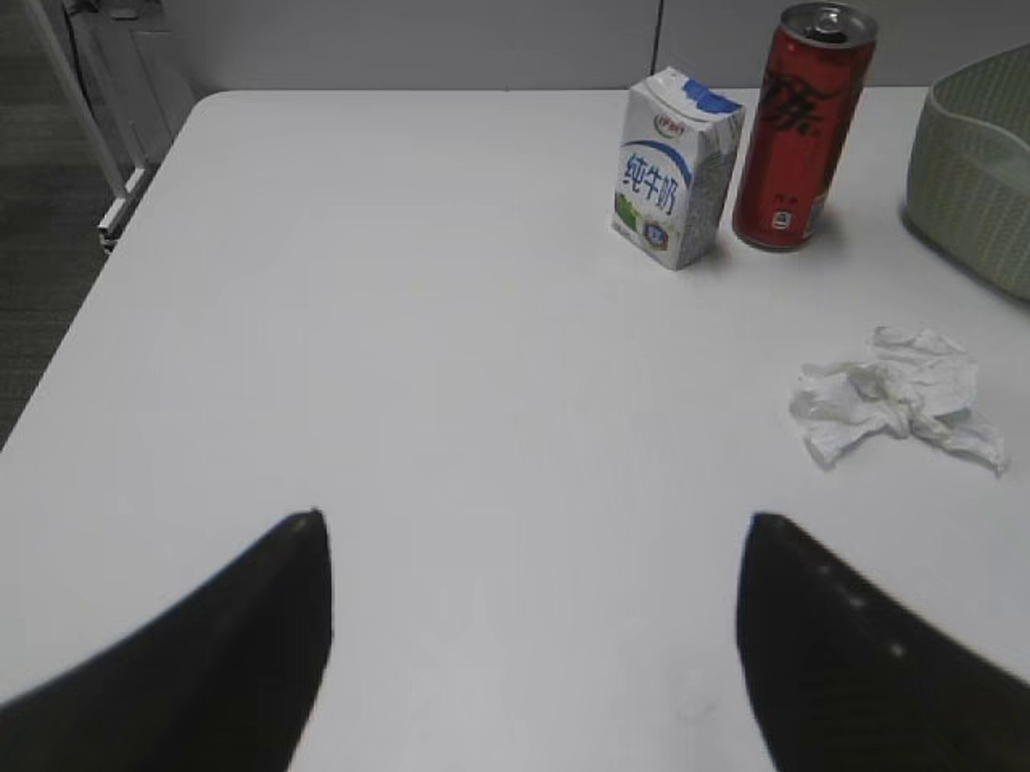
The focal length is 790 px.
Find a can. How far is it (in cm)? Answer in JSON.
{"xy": [824, 41], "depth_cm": 43.5}
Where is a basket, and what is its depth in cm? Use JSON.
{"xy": [971, 151], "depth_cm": 46.9}
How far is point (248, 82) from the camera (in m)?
0.672
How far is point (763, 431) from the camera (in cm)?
42.8
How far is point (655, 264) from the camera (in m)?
0.523
